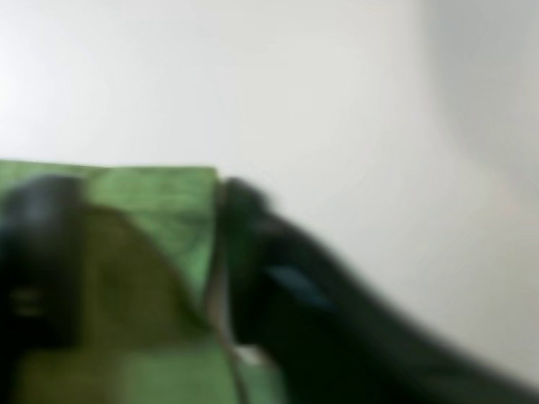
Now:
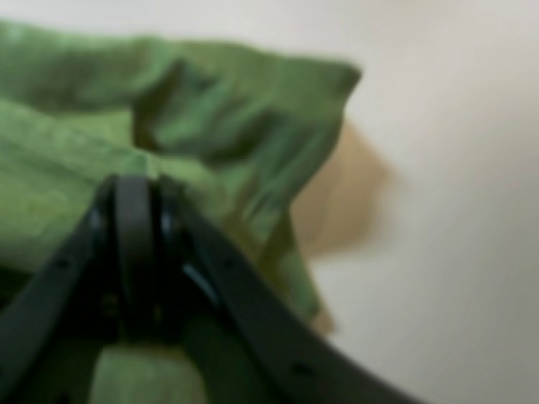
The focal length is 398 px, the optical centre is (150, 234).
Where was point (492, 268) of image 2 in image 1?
out of view
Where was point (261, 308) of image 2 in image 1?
on the gripper
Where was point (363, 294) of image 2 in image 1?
out of view
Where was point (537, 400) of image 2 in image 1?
out of view
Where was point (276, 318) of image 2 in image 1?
on the gripper
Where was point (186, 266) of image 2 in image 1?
on the gripper
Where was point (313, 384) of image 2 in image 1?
on the gripper
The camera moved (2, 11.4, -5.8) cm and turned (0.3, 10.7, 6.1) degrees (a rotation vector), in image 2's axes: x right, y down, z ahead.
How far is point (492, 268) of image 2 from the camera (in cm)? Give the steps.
Match in image 1: out of view, so can't triangulate
Estimated depth ≈ 19.0 cm
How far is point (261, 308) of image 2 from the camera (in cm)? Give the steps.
Match in image 1: it moves with the camera, so can't triangulate
Estimated depth ≈ 7.1 cm
